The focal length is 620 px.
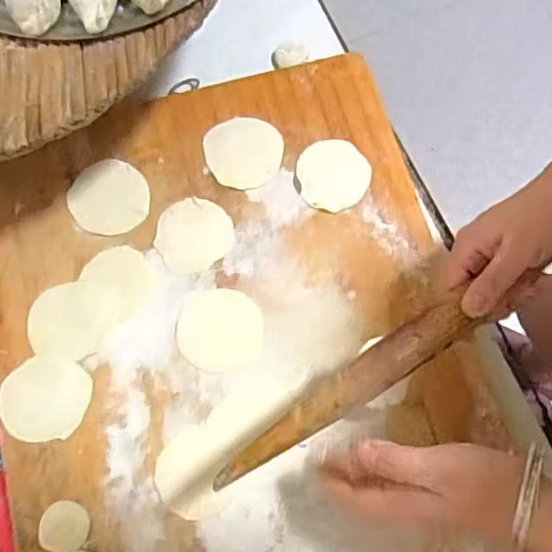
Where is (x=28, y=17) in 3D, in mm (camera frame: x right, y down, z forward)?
(-157, -165, 397)

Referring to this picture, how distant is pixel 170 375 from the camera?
49.5cm

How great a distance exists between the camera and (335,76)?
22.06 inches

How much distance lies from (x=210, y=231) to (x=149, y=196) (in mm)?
63

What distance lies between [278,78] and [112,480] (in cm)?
36.6

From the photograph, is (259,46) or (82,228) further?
(259,46)

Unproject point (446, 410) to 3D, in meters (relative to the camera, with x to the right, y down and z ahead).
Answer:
(0.133, 0.105, 0.483)

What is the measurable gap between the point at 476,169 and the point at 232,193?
3.386 ft

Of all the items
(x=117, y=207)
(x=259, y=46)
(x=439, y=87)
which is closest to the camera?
(x=117, y=207)

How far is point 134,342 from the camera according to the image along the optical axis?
19.71 inches

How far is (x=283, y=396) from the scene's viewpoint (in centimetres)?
48.7

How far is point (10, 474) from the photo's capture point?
1.575ft

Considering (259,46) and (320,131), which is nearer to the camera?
(320,131)

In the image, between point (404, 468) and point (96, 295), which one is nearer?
point (404, 468)

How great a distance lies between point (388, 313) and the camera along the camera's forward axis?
0.50 metres

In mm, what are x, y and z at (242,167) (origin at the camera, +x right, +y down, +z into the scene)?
(-29, -95, 538)

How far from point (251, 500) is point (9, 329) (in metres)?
0.23

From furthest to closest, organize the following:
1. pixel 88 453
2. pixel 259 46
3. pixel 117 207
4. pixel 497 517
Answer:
pixel 259 46, pixel 117 207, pixel 88 453, pixel 497 517

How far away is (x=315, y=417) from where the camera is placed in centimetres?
38.6

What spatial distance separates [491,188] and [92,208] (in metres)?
1.10

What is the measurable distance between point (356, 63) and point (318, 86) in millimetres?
44

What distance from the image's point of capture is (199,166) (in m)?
0.54

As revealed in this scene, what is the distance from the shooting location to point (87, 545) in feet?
1.51
